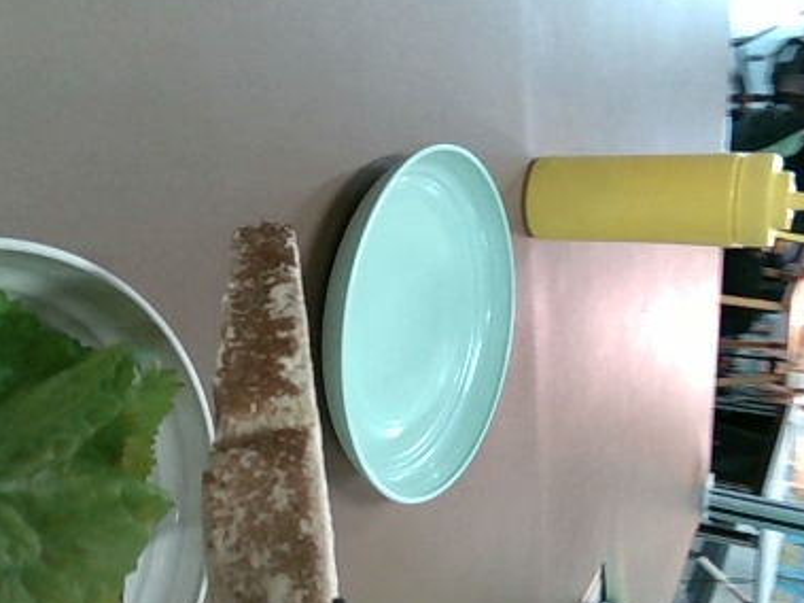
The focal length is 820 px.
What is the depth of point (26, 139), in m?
0.269
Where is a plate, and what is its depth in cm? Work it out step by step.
Position in the image: (416, 328)
Edge pixels: (389, 498), (448, 146)
Size in pixels = sqrt((448 - 389)^2 + (498 - 146)^2) = 357 px
Actual size: about 19.9 cm
Distance from the camera = focal length * actual size / size in pixels = 820 * 19.9 / 357 = 45.7 cm
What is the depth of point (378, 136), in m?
0.446
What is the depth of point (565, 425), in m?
0.763
